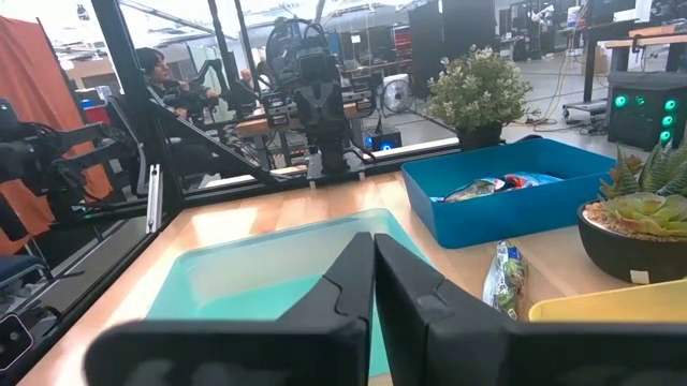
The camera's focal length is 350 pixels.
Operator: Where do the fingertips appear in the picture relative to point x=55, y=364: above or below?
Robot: above
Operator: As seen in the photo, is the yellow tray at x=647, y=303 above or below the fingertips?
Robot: below
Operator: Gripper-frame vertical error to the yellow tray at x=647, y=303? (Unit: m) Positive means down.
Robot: 0.10
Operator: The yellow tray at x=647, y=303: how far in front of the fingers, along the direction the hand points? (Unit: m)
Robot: 0.10
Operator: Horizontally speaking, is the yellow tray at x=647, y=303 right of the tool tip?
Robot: yes
